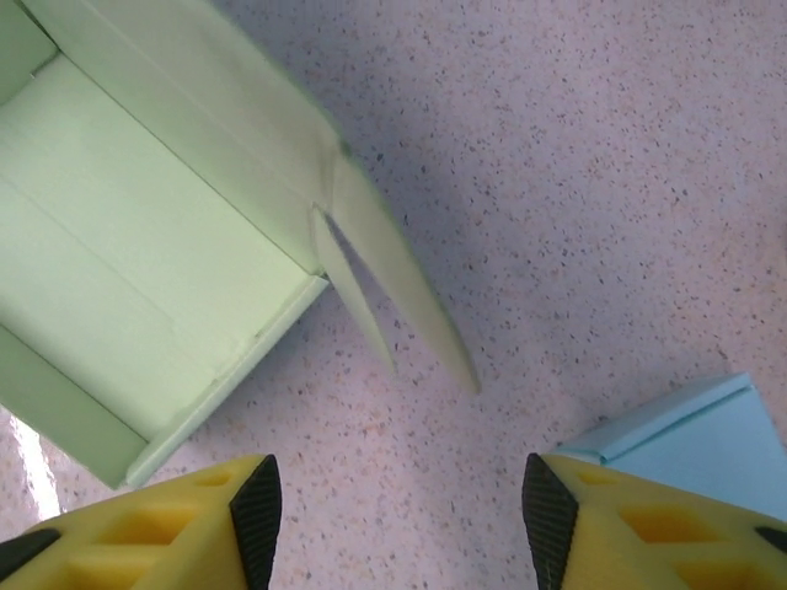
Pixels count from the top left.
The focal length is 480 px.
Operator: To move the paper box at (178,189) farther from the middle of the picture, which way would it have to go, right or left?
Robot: Left.
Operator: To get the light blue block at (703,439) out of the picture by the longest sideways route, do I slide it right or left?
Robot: Left.
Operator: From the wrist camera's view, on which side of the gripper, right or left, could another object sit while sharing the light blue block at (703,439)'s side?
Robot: Right.
